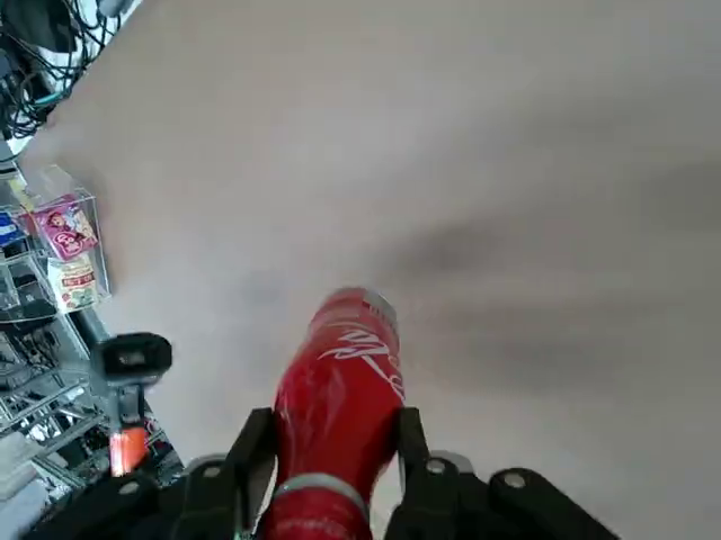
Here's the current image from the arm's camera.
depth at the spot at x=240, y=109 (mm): 604
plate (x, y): Plate not found.
